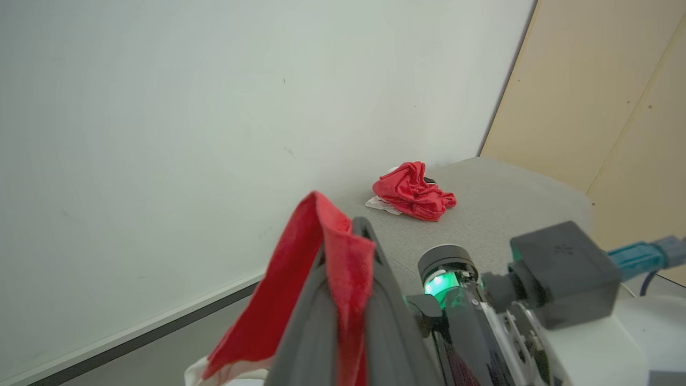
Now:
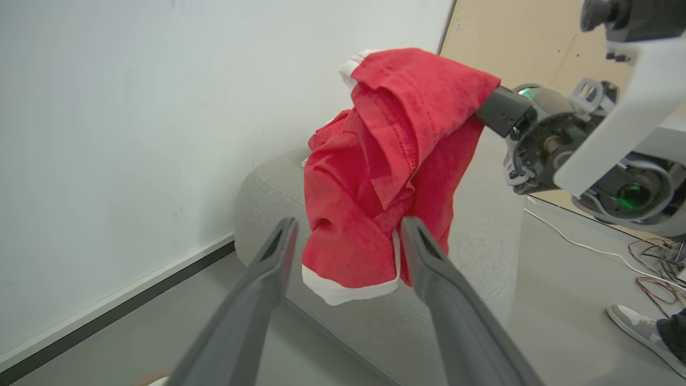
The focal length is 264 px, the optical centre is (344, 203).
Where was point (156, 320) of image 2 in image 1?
[238, 312]
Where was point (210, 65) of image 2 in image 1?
[306, 116]
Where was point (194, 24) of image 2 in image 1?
[299, 87]
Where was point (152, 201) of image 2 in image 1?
[251, 216]
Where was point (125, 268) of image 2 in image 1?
[224, 267]
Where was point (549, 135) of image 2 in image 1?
moved
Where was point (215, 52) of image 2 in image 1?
[310, 106]
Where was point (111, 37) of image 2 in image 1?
[245, 99]
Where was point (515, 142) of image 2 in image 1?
moved
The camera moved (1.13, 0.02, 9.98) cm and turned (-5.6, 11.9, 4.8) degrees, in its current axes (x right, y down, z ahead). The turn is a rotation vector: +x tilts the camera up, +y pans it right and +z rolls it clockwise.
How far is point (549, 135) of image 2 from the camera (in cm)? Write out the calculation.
In image 1: it moved, so can't triangulate
Depth ≈ 16.2 cm
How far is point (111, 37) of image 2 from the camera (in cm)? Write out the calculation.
In image 1: (245, 99)
Lens distortion: too large to triangulate
Depth ≈ 36.8 cm
